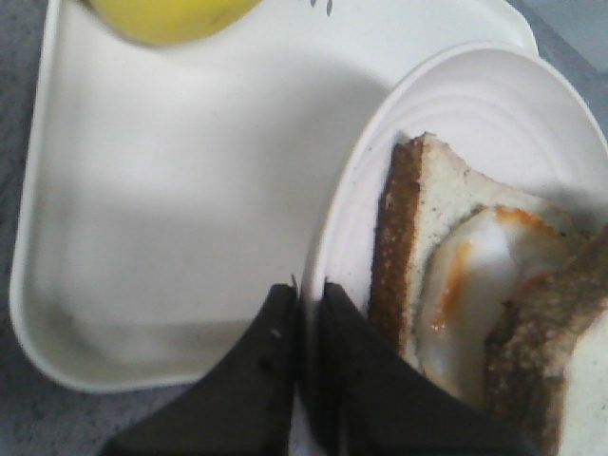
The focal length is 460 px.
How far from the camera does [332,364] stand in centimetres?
9.7

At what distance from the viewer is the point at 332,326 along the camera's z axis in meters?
0.098

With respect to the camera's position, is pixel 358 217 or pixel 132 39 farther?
pixel 132 39

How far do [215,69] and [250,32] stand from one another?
0.032 m

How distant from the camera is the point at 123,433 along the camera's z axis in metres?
0.060

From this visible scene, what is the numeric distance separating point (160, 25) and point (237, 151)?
0.226 ft

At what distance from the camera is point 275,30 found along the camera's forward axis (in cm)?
24.5

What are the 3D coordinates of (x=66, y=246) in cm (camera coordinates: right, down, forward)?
(-8.5, 1.4, 16.7)

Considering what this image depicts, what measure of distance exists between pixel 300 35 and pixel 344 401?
218 mm

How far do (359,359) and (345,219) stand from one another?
0.077 metres

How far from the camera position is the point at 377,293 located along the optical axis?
162 millimetres

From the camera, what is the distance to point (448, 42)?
354mm

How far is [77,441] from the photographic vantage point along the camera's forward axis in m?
0.162

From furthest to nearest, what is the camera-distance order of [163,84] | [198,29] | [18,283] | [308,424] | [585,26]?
1. [585,26]
2. [163,84]
3. [198,29]
4. [18,283]
5. [308,424]

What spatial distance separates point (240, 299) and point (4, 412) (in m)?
0.094

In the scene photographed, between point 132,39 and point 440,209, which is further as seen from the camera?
point 132,39

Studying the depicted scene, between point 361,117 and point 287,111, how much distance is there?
58 millimetres

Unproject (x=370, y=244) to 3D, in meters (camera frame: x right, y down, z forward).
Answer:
(0.023, 0.014, 0.167)

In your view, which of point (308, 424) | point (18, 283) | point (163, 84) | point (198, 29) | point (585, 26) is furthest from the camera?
point (585, 26)

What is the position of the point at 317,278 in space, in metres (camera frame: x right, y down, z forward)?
(0.003, 0.018, 0.115)

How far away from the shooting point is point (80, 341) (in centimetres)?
16.4

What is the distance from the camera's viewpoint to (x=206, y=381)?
0.076 metres

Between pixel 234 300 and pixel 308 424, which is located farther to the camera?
pixel 234 300
